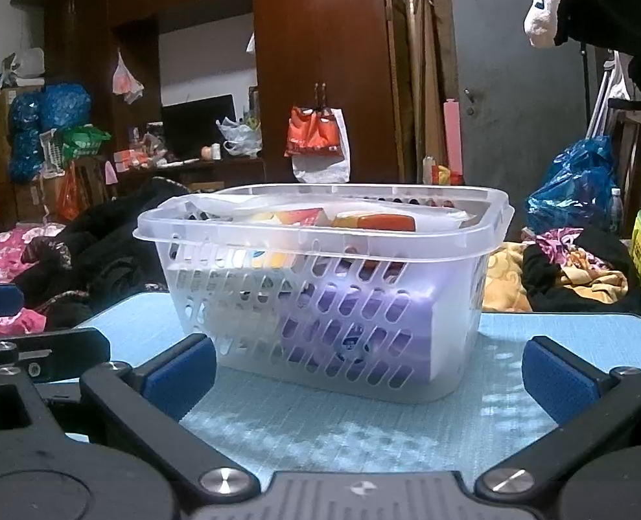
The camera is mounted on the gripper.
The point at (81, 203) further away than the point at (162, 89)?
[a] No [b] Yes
[a] No
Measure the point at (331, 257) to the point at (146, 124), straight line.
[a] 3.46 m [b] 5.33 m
[a] 3.46 m
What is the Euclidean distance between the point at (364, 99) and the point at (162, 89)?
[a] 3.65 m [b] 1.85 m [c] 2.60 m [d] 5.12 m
[b] 1.85 m
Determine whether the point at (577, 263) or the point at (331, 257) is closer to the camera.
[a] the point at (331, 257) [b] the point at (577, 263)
[a] the point at (331, 257)
